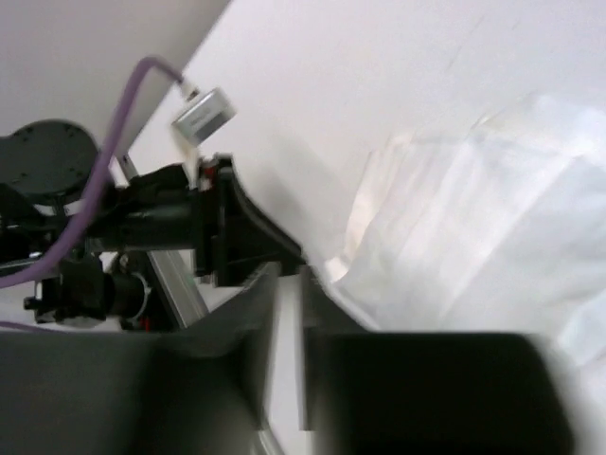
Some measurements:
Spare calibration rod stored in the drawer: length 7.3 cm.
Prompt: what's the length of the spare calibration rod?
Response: The spare calibration rod is 7.3 cm long.

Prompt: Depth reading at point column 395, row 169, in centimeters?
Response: It's roughly 35.6 cm from the lens.

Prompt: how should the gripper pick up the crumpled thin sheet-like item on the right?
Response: Pinch a raised fold or loose edge and lift slowly so it doesn't snag or tear.

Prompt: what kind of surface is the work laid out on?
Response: It's a plain, smooth white surface.

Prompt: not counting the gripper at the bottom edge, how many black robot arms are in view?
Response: just one

